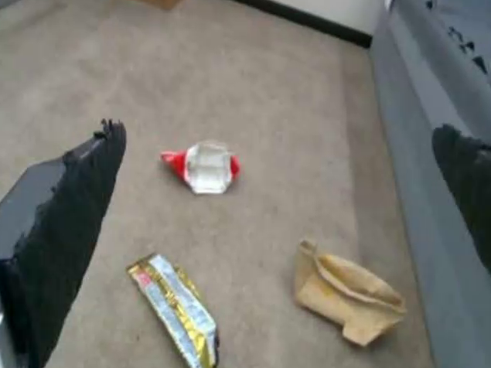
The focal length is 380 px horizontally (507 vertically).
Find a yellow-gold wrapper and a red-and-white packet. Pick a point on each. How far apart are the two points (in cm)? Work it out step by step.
Yellow-gold wrapper: at (177, 310), depth ≈ 54.2 cm
Red-and-white packet: at (202, 166), depth ≈ 76.0 cm
Difference across the image ≈ 14.4 cm
Depth difference = 76.0 - 54.2 = 21.8 cm
Total distance = √(difference across the image² + depth difference²) = √(14.4² + 21.8²) = 26.1 cm
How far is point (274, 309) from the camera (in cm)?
61.4
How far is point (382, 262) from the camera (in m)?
0.749
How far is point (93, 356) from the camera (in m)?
0.494
